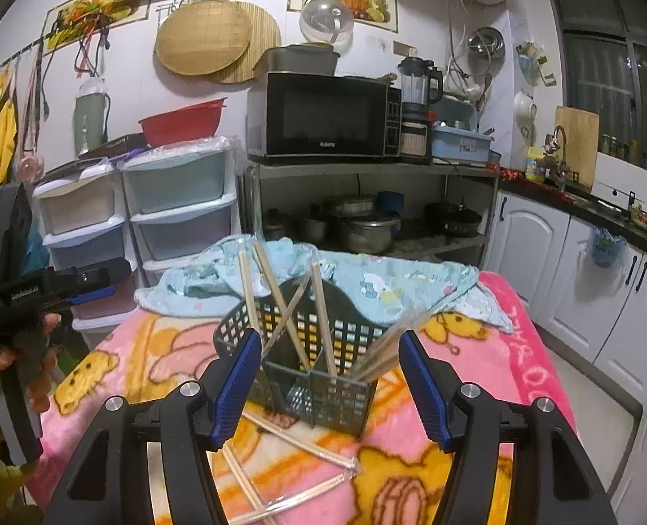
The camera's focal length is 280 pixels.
The spot at pixel (501,106) is how far from the camera? Give it in inches.
=> Approximately 47.7 in.
How far from the spot at pixel (495,239) is the spot at pixel (137,244)? Give it in inches.
=> Approximately 63.4 in.
What's the distance to the spot at pixel (495,239) from the camera position? Give it in inches.
=> Approximately 50.1 in.
Hey, which is nearer the camera, the spot at pixel (124,286) or the spot at pixel (200,284)?
=> The spot at pixel (200,284).
Estimate the camera's range to the spot at pixel (209,438). Give it in inches.
=> Approximately 2.4 in.
Estimate the distance between the camera and the spot at pixel (240,186). Give it in inches.
=> Approximately 33.0 in.
